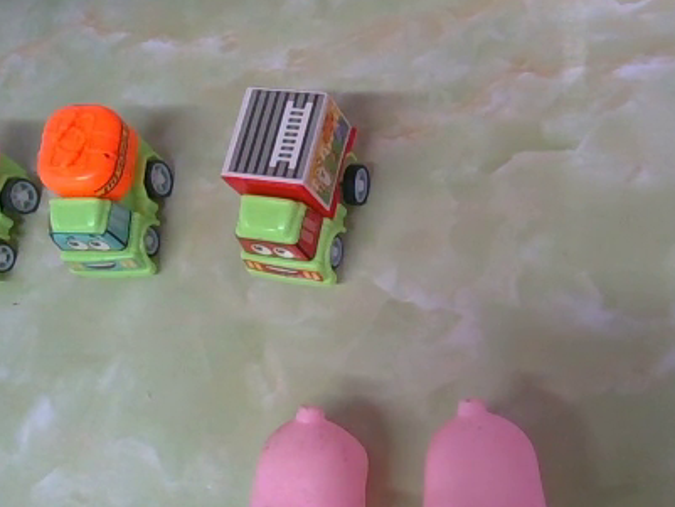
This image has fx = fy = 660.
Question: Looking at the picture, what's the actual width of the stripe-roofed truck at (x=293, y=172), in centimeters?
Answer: 4.4 cm

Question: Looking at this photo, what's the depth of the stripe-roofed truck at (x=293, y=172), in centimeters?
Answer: 17.7 cm

